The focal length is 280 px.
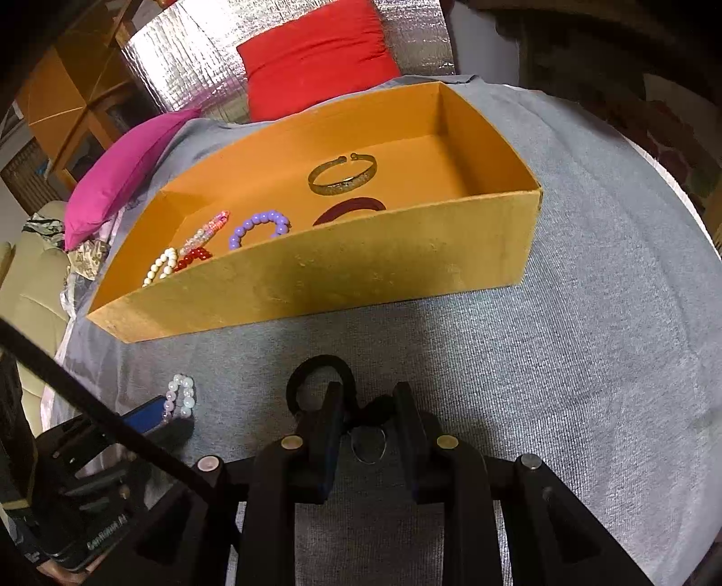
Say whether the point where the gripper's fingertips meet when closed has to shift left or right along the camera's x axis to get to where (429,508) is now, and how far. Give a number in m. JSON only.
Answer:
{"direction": "right", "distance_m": 0.026}

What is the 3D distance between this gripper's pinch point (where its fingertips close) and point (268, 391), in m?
0.057

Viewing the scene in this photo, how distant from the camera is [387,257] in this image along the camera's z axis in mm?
117

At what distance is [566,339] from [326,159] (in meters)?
0.267

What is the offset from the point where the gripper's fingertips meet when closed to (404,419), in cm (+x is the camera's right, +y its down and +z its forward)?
(1.3, 0.0, -3.4)

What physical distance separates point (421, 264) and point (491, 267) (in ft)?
0.113

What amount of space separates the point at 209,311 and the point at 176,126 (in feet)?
2.058

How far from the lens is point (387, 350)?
5.43 inches

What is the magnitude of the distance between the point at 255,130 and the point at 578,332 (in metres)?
0.625

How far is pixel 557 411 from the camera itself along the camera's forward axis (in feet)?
0.325

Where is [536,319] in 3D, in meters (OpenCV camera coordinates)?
(0.088, 0.001, 0.123)

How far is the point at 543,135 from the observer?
18.9 centimetres

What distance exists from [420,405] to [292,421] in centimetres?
6.5

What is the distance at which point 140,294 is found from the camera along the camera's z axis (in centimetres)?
13.9

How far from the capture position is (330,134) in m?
0.233

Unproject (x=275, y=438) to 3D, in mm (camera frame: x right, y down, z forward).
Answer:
(-47, 63, 129)

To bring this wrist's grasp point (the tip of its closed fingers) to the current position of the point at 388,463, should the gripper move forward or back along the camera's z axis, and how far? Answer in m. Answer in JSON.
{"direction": "back", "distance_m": 0.018}

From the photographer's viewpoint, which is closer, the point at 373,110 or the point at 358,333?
the point at 358,333

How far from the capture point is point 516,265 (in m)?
0.118

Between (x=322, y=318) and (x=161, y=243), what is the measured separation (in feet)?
0.927

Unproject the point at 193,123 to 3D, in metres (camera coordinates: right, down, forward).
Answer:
(-0.389, -0.441, 0.422)

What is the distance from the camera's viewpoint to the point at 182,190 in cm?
27.6

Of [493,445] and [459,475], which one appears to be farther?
[493,445]

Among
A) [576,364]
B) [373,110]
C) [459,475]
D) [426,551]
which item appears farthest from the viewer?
[373,110]

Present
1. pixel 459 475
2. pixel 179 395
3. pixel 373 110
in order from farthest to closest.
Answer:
pixel 373 110 → pixel 179 395 → pixel 459 475

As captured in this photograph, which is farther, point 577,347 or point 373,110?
point 373,110

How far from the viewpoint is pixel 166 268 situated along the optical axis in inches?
9.16
